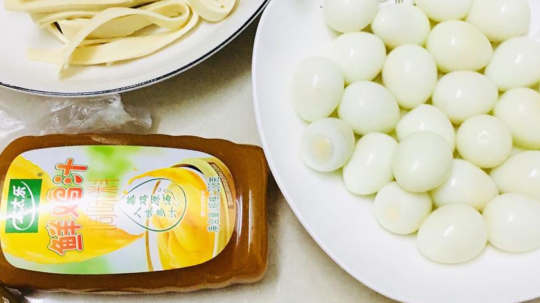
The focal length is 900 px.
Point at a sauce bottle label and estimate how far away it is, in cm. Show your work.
Position in the image: (114, 210)
Edges: (0, 213), (233, 204)
Size in pixels = sqrt((233 - 0)**2 + (213 - 204)**2) = 233 px
Physical size ~ 8.8 cm
Distance from the camera = focal length * physical size / size in pixels = 900 * 8.8 / 233 = 34.0 cm
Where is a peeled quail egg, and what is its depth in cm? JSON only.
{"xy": [531, 175], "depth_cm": 34.9}
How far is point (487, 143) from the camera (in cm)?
34.9
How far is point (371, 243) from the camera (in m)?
0.354
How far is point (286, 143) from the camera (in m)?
0.362
